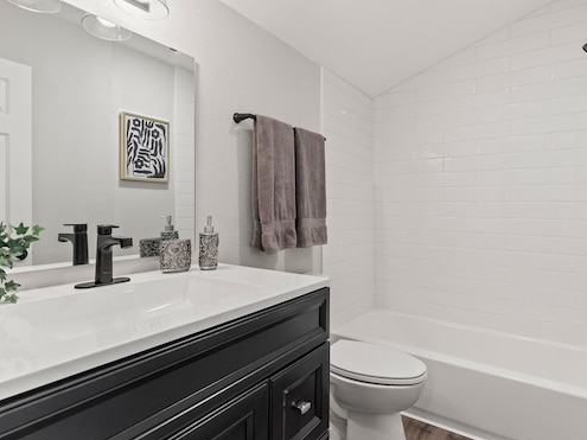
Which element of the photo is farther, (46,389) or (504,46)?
(504,46)

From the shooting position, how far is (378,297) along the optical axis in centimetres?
288

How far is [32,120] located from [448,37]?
235 cm

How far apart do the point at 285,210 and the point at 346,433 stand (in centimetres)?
114

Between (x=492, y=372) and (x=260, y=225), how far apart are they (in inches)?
53.8

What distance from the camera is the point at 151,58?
1325 millimetres

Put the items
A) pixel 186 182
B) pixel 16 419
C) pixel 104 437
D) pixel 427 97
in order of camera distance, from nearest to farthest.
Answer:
pixel 16 419
pixel 104 437
pixel 186 182
pixel 427 97

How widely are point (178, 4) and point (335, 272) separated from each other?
1703mm

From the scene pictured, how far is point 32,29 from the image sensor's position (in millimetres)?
1028

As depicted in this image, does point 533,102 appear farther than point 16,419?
Yes

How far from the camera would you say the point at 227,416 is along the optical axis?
31.6 inches

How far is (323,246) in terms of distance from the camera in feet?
7.47

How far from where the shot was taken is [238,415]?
83cm

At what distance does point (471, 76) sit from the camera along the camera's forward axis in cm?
246

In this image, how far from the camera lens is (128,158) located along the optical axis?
128 centimetres

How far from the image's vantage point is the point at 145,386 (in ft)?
2.17

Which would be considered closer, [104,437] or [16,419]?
[16,419]

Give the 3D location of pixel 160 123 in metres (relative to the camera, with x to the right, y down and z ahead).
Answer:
(-0.50, -0.36, 1.37)

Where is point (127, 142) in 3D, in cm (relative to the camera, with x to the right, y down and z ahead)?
(-58, -27, 128)

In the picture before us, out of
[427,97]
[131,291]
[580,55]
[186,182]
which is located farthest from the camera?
[427,97]

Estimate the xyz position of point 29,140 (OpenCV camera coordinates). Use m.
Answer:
(-0.75, -0.23, 1.03)

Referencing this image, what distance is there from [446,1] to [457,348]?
215 centimetres

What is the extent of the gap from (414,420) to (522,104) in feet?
6.63
